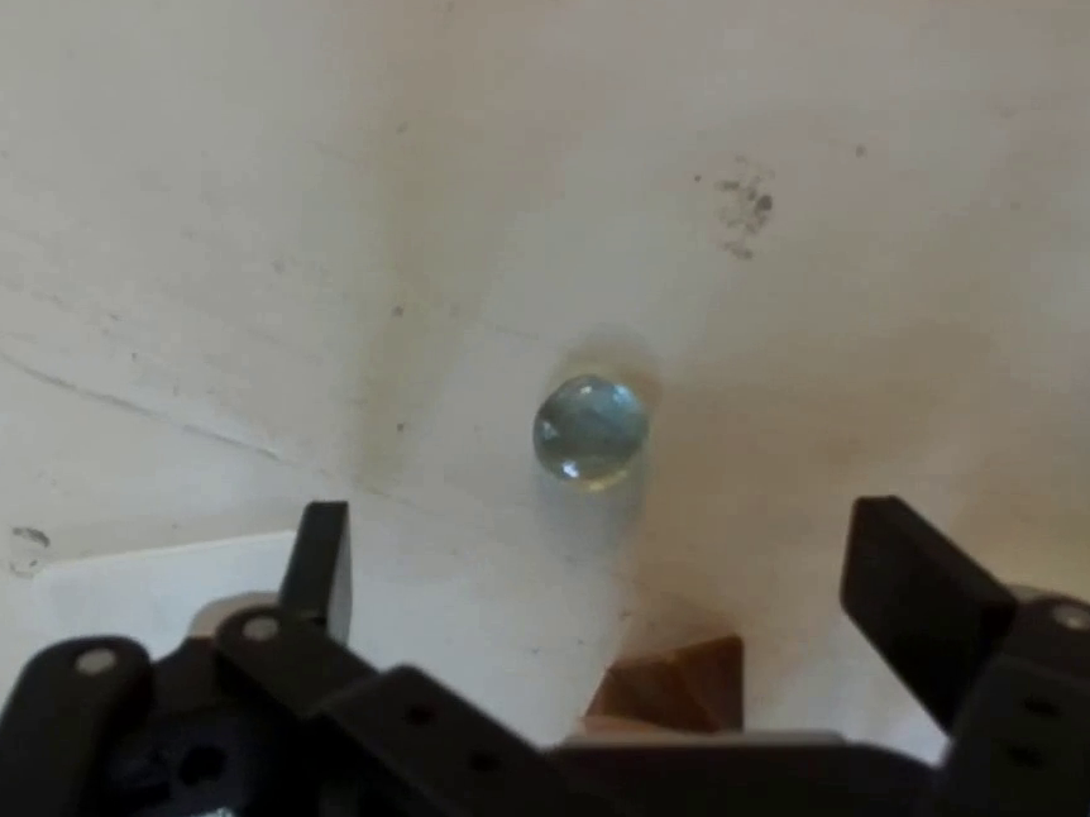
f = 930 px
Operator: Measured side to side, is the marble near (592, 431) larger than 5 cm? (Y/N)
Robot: N
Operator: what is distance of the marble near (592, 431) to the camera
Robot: Its depth is about 16.2 cm.
